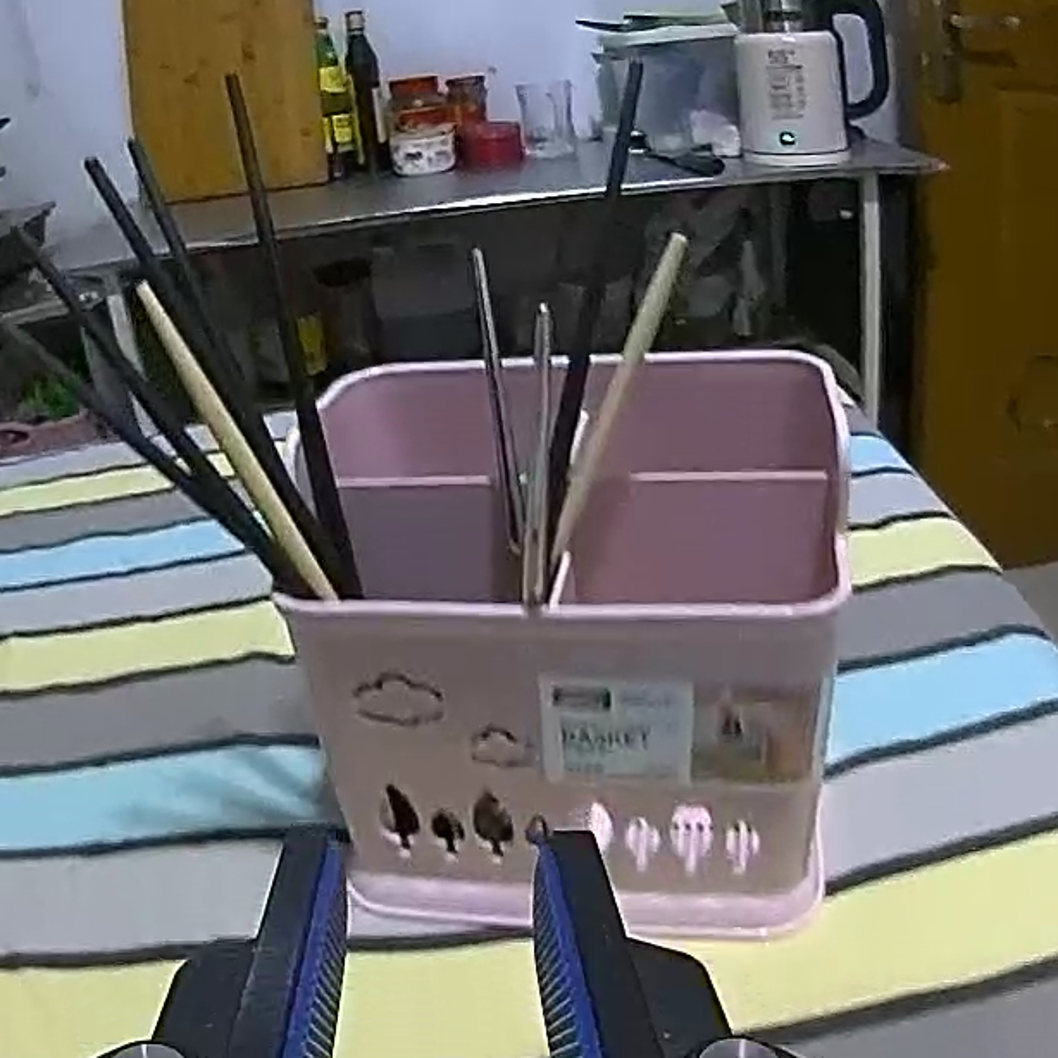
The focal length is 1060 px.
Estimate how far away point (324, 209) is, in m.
1.339
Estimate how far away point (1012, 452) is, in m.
1.531
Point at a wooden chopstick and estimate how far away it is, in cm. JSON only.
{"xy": [193, 379], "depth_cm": 25.7}
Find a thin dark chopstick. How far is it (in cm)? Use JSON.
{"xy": [328, 512], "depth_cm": 29.5}
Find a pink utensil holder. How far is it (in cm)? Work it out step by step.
Location: (653, 707)
Endpoints: (293, 644), (836, 644)
Size in pixels = 836 - 293 = 543 px
Actual size ≈ 13.7 cm
Depth = focal length * actual size / size in pixels = 1060 * 13.7 / 543 = 26.7 cm
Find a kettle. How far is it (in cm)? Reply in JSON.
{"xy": [786, 30], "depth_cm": 115.0}
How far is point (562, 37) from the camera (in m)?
1.591
